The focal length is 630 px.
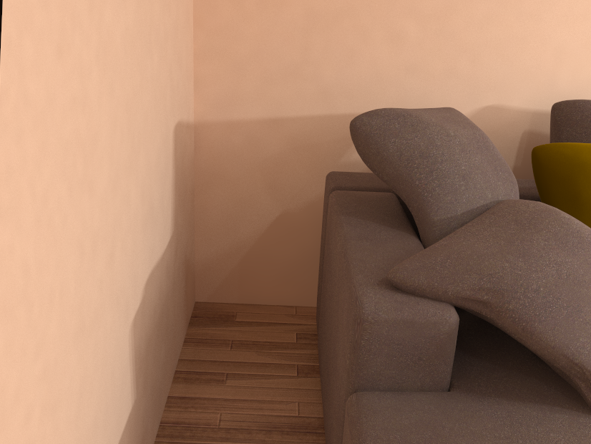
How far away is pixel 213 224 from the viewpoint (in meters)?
2.98

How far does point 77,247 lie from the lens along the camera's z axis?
4.01 ft

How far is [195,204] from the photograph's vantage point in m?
2.94

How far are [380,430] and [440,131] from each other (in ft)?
3.34

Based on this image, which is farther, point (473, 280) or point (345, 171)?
point (345, 171)

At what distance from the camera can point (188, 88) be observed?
261 centimetres

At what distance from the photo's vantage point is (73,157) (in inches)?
46.4

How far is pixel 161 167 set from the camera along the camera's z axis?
2.07 meters

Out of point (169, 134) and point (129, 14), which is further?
point (169, 134)

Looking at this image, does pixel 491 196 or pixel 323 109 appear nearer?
pixel 491 196

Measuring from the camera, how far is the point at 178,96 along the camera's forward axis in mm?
2361

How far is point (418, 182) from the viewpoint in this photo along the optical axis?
1.97m

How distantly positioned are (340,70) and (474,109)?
61 cm

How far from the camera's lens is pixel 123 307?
1.62 metres

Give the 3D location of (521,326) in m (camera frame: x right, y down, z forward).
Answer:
(0.52, 0.24, 1.49)

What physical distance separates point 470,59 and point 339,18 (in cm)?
58

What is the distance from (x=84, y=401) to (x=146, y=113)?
2.79 ft

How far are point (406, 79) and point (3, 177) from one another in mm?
2153

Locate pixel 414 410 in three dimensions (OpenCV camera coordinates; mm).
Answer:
(280, 444, 1502)

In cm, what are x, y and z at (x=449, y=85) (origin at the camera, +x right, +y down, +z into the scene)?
(66, -59, 277)

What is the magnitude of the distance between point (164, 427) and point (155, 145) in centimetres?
100

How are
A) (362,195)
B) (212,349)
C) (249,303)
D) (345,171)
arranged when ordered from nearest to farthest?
(362,195), (212,349), (345,171), (249,303)

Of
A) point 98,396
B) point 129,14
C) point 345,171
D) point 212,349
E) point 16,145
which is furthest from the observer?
point 345,171
